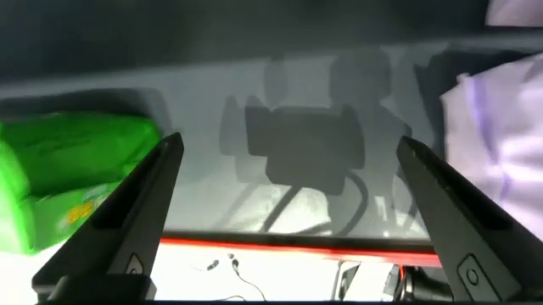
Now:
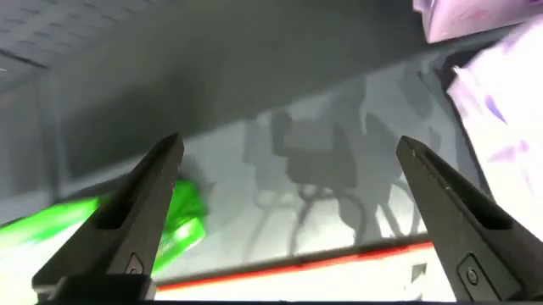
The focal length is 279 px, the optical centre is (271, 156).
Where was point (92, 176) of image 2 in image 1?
[18, 83]
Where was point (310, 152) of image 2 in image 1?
[302, 122]
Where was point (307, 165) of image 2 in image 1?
[294, 137]
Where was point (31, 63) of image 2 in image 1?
out of view
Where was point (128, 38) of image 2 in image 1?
out of view
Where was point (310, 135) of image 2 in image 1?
[307, 102]
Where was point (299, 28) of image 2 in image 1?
out of view
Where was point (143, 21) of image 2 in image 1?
out of view
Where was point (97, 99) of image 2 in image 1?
out of view
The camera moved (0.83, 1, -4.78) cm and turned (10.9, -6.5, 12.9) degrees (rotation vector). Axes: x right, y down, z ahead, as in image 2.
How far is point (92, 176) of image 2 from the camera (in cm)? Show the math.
Match in image 1: (18, 83)
Lens distortion: small
Without the rotation = (18, 83) rotated by (-10.9, 6.5, -12.9) degrees = (70, 190)
Parallax in x = 70 - 92 = -22 px
Pixels from centre = 70 - 271 = -201 px
Depth = (focal length * move right - pixels from centre * move ahead) / parallax = (279 * 0.83 - (-201) * (-4.78)) / (-22) = (231.57 - 960.78) / (-22) = -729.21 / (-22) = 33.1 cm
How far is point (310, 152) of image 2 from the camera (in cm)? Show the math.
Match in image 1: (302, 122)
Lens distortion: small
Without the rotation = (302, 122) rotated by (-10.9, 6.5, -12.9) degrees = (332, 165)
Parallax in x = 332 - 310 = 22 px
Pixels from centre = 332 - 271 = 61 px
Depth = (focal length * move right - pixels from centre * move ahead) / parallax = (279 * 0.83 - 61 * (-4.78)) / 22 = (231.57 - (-291.58)) / 22 = 523.15 / 22 = 23.8 cm
